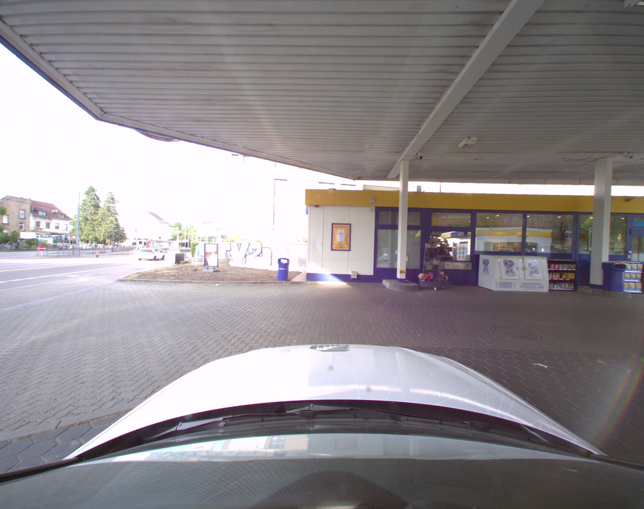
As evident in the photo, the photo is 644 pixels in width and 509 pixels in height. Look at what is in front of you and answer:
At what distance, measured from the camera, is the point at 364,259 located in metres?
9.36

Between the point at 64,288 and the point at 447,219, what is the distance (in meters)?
16.7

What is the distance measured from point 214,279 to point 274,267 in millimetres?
5672

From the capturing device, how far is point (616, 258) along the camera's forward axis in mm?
9035

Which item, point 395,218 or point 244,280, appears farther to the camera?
point 244,280

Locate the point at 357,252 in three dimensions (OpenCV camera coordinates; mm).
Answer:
(1205, -23, 9351)

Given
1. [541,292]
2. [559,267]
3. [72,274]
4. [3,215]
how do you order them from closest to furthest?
1. [541,292]
2. [559,267]
3. [72,274]
4. [3,215]

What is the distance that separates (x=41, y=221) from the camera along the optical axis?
64.3m

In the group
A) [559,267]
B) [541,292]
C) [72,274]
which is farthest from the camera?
[72,274]

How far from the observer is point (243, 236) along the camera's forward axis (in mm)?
38940

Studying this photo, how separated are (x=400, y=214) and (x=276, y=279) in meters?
5.55

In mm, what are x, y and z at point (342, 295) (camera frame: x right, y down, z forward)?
(465, 1250, 7269)

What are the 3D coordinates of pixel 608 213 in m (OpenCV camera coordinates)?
(10.59, -1.46, 9.05)

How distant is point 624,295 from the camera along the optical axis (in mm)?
7578

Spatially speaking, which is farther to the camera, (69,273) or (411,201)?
(69,273)

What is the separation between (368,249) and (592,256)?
773 centimetres

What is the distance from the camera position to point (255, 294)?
7.49m

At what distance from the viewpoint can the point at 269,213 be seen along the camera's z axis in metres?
39.4

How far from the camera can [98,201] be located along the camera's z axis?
210 ft

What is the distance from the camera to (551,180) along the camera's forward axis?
10.6m

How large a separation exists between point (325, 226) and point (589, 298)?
28.5 ft

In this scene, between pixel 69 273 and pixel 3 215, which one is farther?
pixel 3 215

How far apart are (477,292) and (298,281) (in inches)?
243
